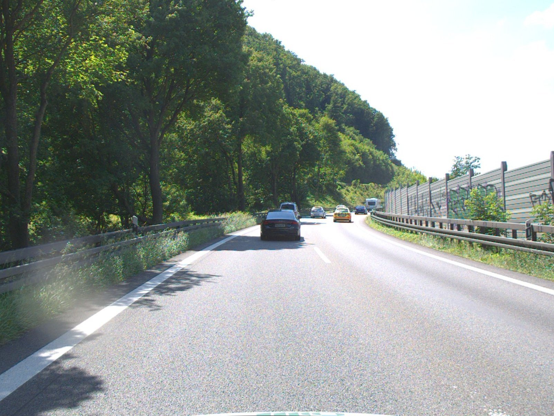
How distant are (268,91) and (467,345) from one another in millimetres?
52089

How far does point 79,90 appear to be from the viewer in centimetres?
2179

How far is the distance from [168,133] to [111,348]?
28.4 metres

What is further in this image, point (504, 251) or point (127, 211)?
point (127, 211)

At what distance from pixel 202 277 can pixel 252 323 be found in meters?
5.17

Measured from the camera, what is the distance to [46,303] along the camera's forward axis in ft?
24.8

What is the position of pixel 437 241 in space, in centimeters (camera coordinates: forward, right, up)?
(2456, 703, -138)

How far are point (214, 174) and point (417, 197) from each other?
2268cm

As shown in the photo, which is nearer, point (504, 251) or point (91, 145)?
point (504, 251)

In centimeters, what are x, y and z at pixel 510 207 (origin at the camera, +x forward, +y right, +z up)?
(2125, 884, 4)

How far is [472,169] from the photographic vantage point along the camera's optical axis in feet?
84.7

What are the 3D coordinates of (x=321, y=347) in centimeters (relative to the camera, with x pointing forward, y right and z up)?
(621, 50, -147)

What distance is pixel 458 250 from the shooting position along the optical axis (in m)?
20.4

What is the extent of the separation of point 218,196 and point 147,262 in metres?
40.3

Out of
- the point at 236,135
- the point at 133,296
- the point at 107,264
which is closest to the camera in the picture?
the point at 133,296

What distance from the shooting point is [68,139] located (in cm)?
2767

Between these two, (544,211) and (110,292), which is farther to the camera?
(544,211)

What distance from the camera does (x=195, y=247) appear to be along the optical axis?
21023mm

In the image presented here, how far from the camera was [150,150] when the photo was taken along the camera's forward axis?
2955cm

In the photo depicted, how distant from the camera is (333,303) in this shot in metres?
9.03

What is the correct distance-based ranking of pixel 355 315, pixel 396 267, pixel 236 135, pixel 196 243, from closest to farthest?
1. pixel 355 315
2. pixel 396 267
3. pixel 196 243
4. pixel 236 135

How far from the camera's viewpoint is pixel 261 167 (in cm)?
7774

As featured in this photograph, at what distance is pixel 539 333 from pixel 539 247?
328 inches
